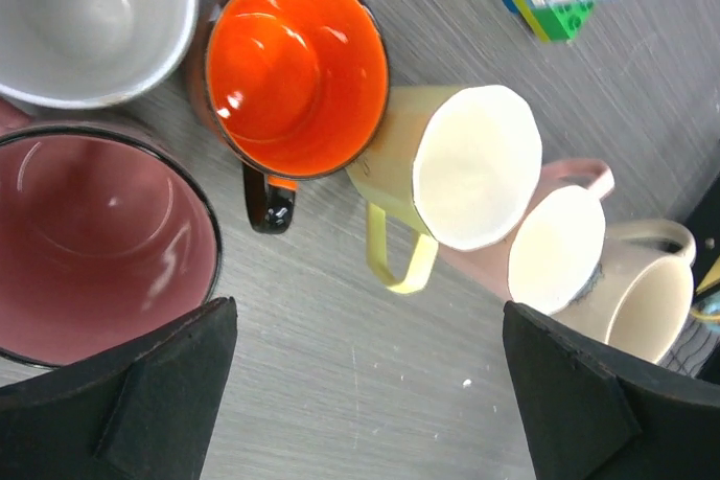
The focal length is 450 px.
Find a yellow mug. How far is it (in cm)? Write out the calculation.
Location: (445, 172)
Edges: (429, 86), (464, 250)
Size in pixels = √((464 - 429)² + (250 - 86)²) = 168 px
Real size ≈ 8.5 cm
Distance from the camera = focal length × real size / size in pixels = 450 × 8.5 / 168 = 22.8 cm
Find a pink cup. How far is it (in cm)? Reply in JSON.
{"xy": [78, 245], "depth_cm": 24.4}
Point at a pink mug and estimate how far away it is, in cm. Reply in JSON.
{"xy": [534, 269], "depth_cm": 27.9}
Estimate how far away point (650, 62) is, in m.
0.43
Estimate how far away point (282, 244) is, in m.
0.31
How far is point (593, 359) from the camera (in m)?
0.09
